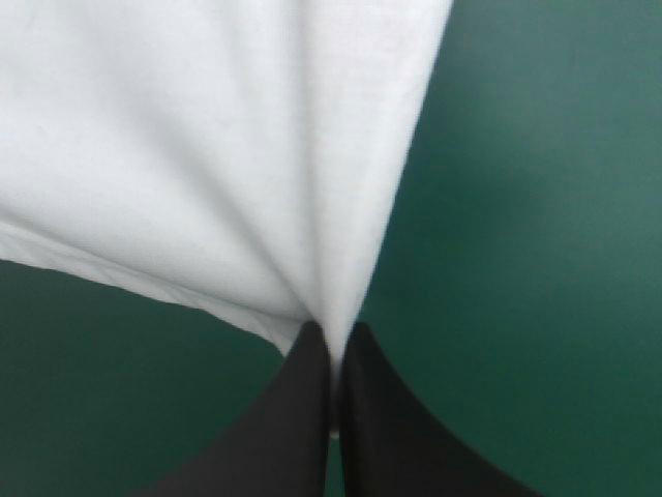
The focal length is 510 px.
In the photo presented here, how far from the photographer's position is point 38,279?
22.2cm

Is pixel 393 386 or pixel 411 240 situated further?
pixel 411 240

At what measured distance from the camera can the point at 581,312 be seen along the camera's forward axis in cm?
18.9

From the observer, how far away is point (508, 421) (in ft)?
0.677

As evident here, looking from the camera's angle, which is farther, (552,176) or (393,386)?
(552,176)

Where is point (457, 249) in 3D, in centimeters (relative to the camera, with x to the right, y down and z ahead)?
(4.7, 0.9, 19.0)

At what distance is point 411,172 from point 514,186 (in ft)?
0.119

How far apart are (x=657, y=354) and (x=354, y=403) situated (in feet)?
0.508

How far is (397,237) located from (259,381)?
8.8cm

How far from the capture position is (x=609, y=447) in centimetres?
20.2

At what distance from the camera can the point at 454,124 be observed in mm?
178

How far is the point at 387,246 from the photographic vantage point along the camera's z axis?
7.66 inches

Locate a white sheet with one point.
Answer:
(207, 155)

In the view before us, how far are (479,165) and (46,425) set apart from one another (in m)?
0.230

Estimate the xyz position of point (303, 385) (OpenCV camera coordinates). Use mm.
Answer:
(-5, 28, 89)

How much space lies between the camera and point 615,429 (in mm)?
199

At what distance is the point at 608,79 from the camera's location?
16.5cm
